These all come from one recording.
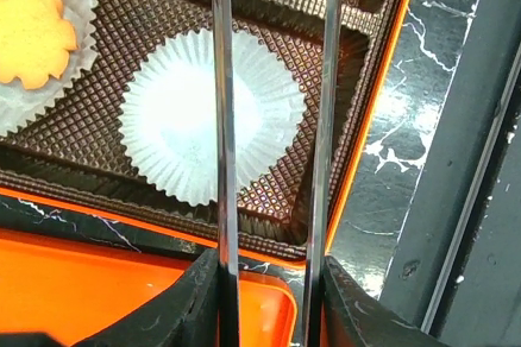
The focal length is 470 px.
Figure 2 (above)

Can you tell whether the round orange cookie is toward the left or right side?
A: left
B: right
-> A
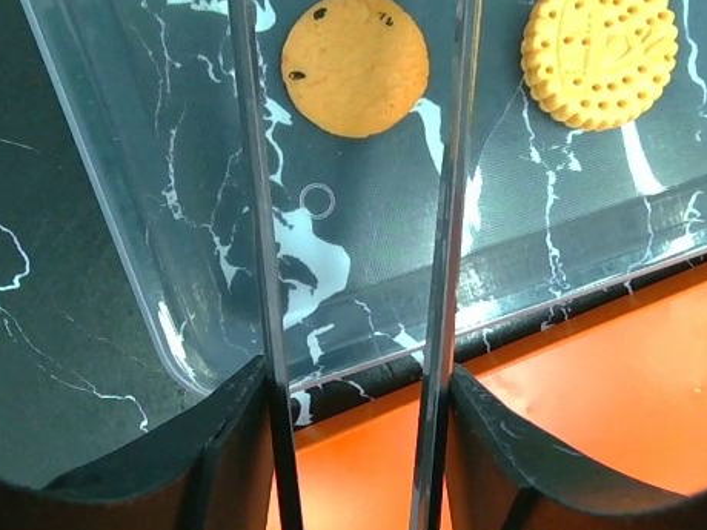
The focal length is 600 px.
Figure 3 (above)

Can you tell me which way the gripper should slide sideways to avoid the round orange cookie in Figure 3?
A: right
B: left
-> B
